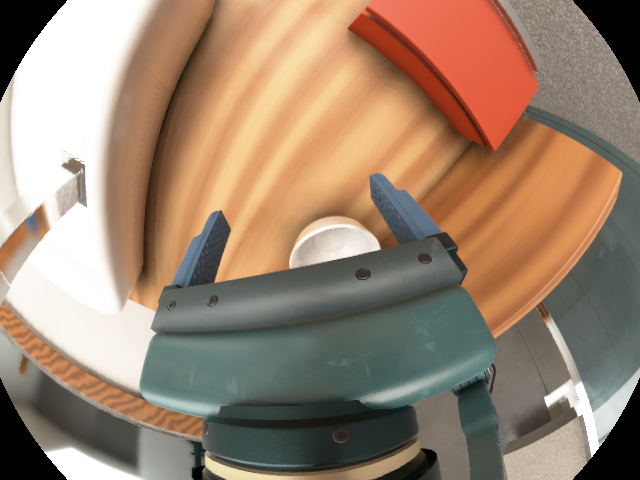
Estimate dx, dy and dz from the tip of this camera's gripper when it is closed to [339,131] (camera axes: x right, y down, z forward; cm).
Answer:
(3.8, -8.4, 4.6)

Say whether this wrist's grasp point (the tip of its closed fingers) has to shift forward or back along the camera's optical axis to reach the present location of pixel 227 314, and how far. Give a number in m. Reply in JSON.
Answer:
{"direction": "back", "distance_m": 0.091}

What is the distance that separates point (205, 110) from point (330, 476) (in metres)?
0.251

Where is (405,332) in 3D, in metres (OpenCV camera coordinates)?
(0.020, 0.022, 0.044)

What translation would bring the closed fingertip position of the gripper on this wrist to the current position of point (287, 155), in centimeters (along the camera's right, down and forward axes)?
(-1.6, -6.1, 5.8)

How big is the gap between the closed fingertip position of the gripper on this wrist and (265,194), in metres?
0.098

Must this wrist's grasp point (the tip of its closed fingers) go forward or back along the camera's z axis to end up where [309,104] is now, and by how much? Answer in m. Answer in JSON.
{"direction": "forward", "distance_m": 0.025}

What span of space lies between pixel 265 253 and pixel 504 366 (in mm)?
1091

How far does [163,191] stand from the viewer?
208 millimetres

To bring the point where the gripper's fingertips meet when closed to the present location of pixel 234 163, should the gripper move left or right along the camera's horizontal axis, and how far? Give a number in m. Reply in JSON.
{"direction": "left", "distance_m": 0.075}

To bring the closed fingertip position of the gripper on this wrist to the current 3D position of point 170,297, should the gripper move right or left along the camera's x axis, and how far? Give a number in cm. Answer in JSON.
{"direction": "left", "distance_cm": 4.2}

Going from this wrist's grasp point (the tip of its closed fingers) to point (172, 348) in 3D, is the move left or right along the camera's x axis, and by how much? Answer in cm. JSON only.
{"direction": "left", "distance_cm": 2.9}

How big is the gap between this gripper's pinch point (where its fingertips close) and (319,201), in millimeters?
101

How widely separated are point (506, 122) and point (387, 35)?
14.4cm

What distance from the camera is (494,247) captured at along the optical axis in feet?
0.492

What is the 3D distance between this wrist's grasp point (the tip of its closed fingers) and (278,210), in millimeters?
105

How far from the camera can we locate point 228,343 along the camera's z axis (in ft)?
0.162

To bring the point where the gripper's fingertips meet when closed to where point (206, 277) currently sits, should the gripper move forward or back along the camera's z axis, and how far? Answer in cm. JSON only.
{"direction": "back", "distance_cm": 4.1}

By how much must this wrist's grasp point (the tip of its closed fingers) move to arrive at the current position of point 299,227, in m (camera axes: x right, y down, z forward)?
(-0.008, 0.011, 0.119)

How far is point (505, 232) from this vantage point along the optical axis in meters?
0.143
